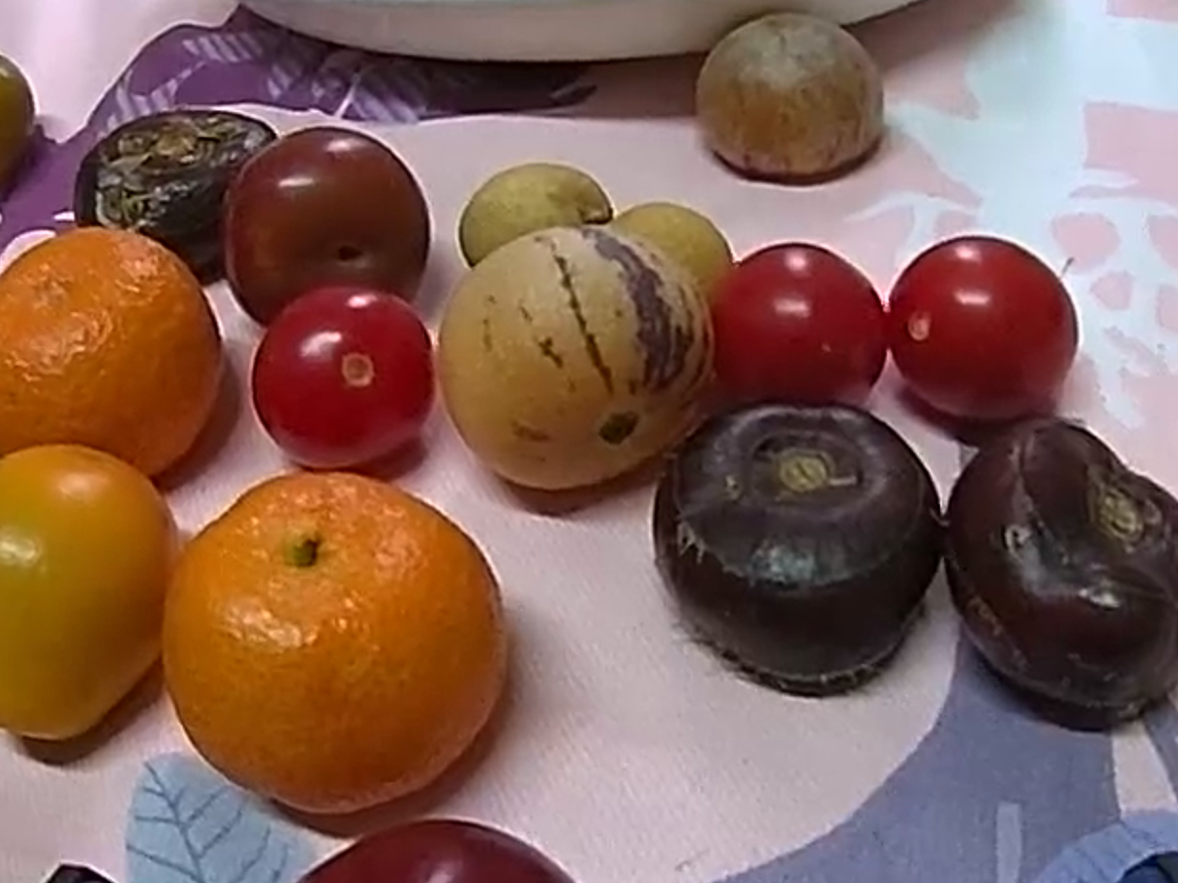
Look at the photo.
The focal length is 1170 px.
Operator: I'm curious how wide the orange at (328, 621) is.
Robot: The orange at (328, 621) is approximately 0.043m in width.
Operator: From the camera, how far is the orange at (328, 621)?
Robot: Looking through the camera, the orange at (328, 621) is about 0.132m away.
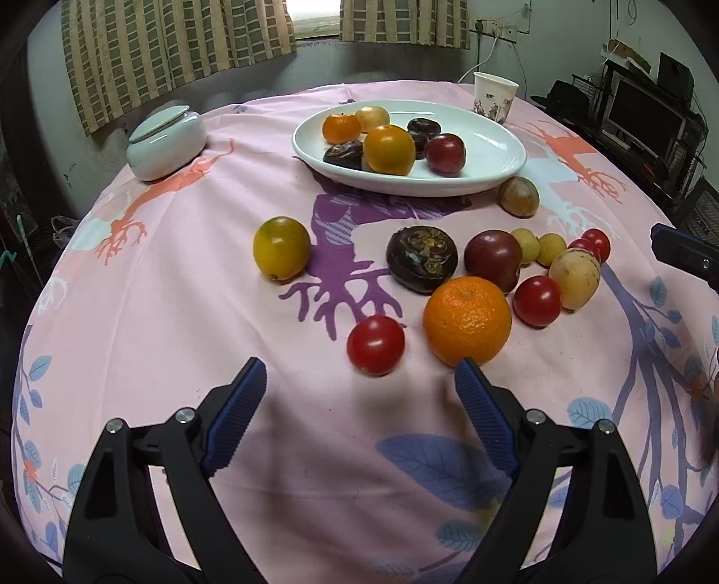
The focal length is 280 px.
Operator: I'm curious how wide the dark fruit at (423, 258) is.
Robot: The dark fruit at (423, 258) is approximately 0.043m in width.
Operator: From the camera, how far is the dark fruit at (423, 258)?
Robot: Looking through the camera, the dark fruit at (423, 258) is about 0.154m away.
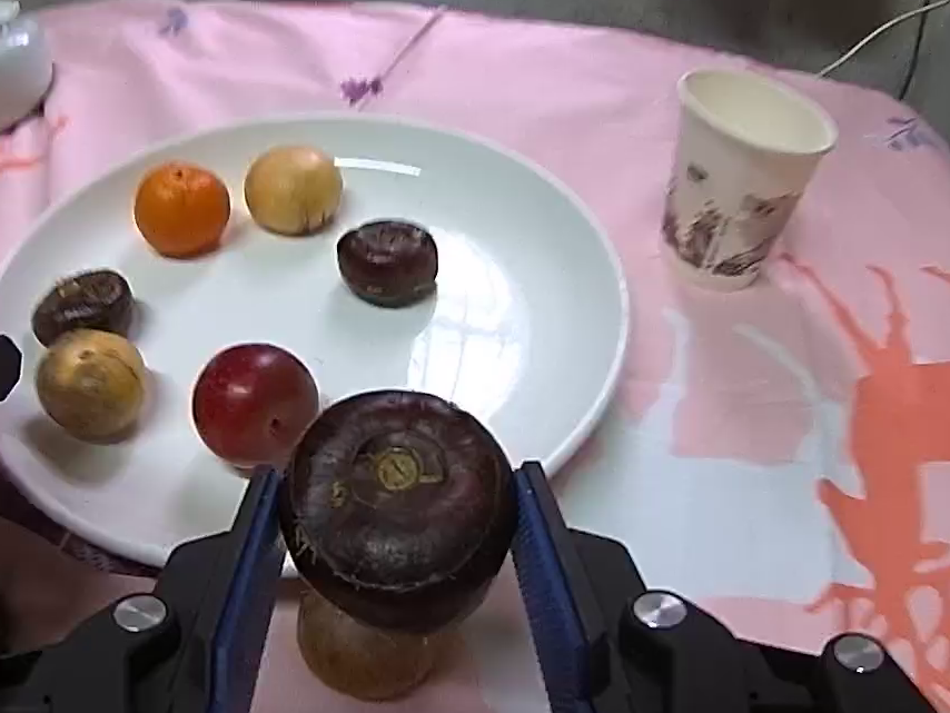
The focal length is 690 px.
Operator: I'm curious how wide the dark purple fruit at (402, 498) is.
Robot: The dark purple fruit at (402, 498) is approximately 0.039m in width.
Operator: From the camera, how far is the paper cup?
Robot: Looking through the camera, the paper cup is about 0.230m away.
